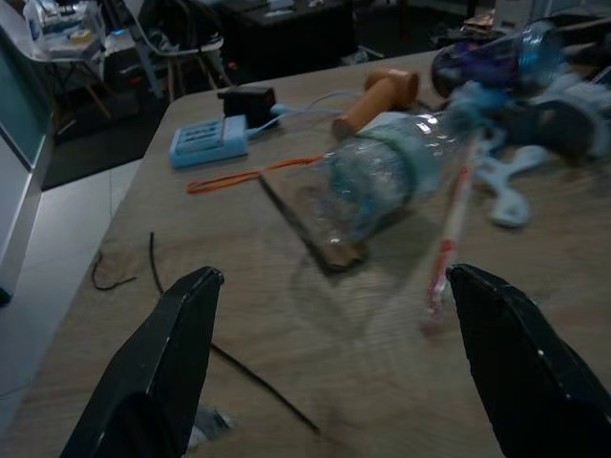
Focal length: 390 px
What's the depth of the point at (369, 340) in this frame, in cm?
22.4 cm
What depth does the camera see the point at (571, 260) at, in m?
0.245 m
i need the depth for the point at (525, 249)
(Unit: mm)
258 mm
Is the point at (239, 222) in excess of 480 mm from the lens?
No
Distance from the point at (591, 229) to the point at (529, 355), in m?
0.240 m
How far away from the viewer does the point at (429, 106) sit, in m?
0.437 m
